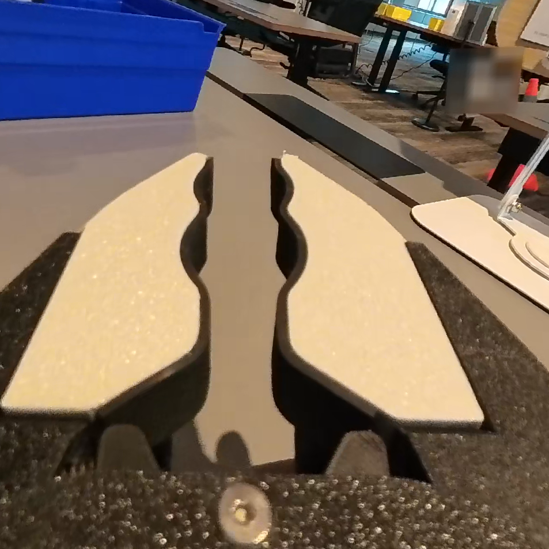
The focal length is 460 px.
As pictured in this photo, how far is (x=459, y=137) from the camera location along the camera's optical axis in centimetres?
410.1

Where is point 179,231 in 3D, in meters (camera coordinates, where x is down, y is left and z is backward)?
(-0.010, 0.019, -0.093)

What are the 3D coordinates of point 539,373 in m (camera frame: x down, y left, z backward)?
(0.013, -0.038, -0.075)

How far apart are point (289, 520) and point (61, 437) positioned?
1.19 inches

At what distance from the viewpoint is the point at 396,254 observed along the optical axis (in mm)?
91

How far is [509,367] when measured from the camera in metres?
0.074

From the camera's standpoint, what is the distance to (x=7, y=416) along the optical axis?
6.4 cm

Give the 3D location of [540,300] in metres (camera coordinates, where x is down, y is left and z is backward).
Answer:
(0.013, -0.192, -0.361)

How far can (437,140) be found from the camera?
3853 millimetres

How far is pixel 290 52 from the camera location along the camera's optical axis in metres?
2.775

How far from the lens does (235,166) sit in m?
0.414

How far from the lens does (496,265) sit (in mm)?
392

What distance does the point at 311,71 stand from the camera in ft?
9.666
